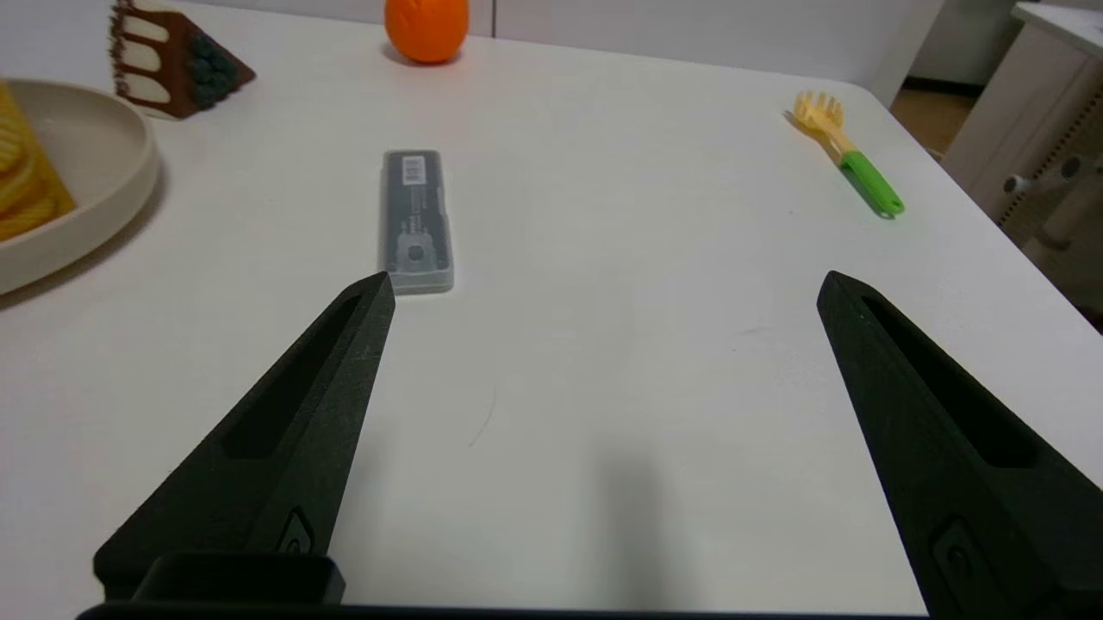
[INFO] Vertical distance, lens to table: 19 cm
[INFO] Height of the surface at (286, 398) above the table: 11 cm
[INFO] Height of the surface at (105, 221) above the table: 2 cm
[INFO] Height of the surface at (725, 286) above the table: 0 cm
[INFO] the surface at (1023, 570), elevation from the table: 13 cm
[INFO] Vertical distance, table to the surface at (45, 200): 3 cm
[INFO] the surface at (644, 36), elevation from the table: 2 cm
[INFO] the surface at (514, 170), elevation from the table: 0 cm
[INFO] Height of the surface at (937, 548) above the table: 11 cm
